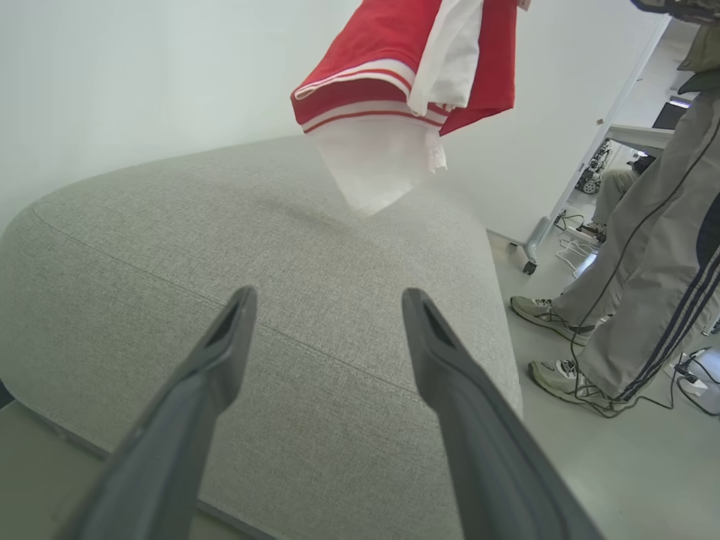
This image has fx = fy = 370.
the grey seat at <267, 247> camera depth - 36.1 centimetres
nearer of the surface at <478, 159> and the surface at <290, 29> - the surface at <290, 29>
farthest of the surface at <138, 59> and the surface at <535, 199> - the surface at <535, 199>
farther from camera (the surface at <82, 122> vs the surface at <424, 64>) - the surface at <82, 122>
the surface at <515, 151> distance from lens - 175.0 centimetres
